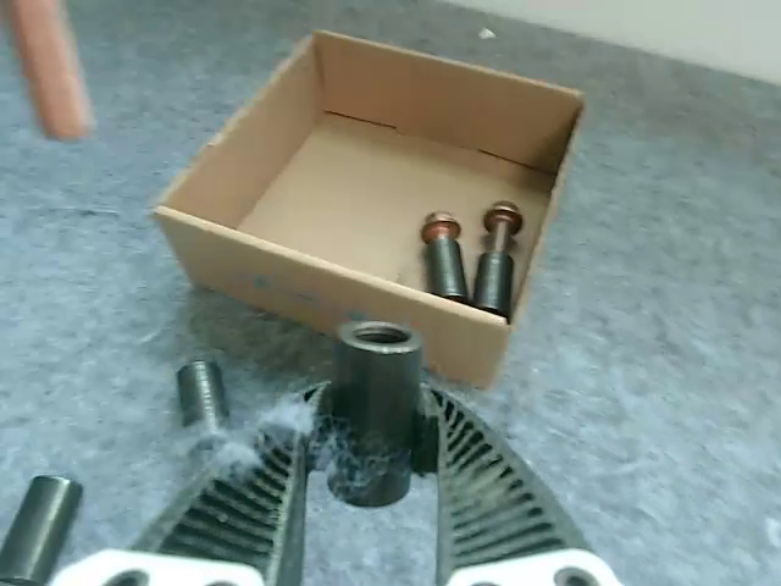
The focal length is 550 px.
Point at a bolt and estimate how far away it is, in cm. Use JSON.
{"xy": [441, 231], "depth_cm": 27.1}
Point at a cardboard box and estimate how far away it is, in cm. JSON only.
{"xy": [294, 216], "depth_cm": 29.7}
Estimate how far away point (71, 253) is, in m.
0.284
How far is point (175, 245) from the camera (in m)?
0.246
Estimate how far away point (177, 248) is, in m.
0.248
